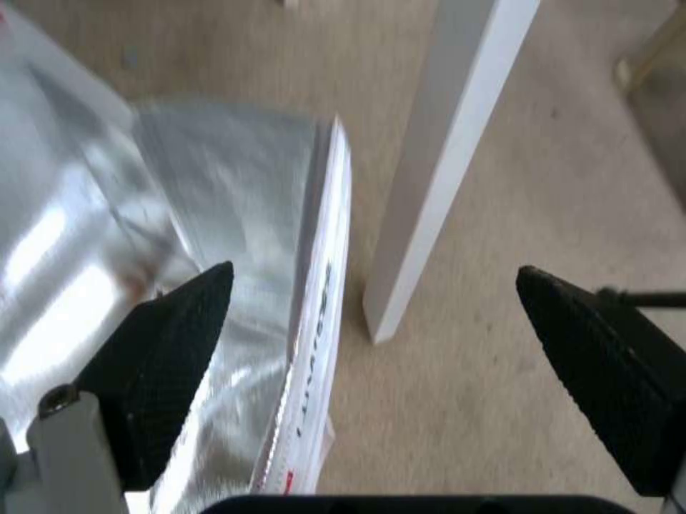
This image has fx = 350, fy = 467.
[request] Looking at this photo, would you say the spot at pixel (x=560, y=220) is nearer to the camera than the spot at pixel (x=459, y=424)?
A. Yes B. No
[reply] B
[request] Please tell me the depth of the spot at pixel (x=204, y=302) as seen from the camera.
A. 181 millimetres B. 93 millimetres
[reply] B
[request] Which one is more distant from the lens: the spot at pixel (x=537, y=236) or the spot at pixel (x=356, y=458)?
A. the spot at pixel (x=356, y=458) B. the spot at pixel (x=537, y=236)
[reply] B
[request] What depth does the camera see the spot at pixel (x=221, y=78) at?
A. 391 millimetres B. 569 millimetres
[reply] B
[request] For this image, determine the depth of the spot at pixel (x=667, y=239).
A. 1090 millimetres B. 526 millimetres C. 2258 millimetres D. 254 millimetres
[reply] B
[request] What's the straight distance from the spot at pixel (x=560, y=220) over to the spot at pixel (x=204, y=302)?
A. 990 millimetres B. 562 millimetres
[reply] B
